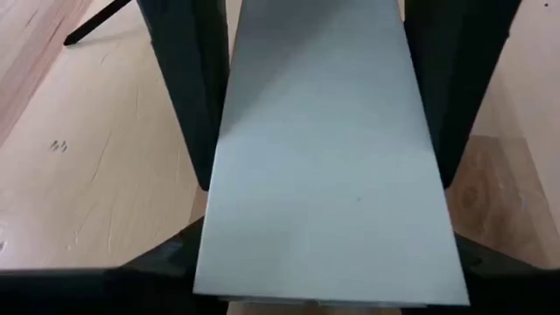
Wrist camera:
For the TCP to aim directly at the thin black strip seen at (96, 21), the required in-plane correction is 10.9 cm to the left and 7.4 cm up.
Along where the gripper points, the separation between its tips and the thin black strip seen at (96, 21) is 6.8 cm.
